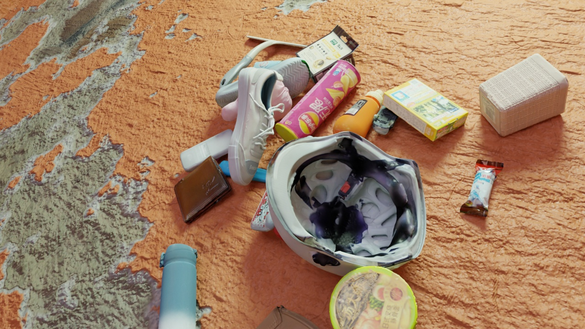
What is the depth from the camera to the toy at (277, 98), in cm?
94.0
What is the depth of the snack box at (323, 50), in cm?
100.0
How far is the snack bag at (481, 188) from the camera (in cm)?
69.7
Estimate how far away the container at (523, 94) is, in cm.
73.6
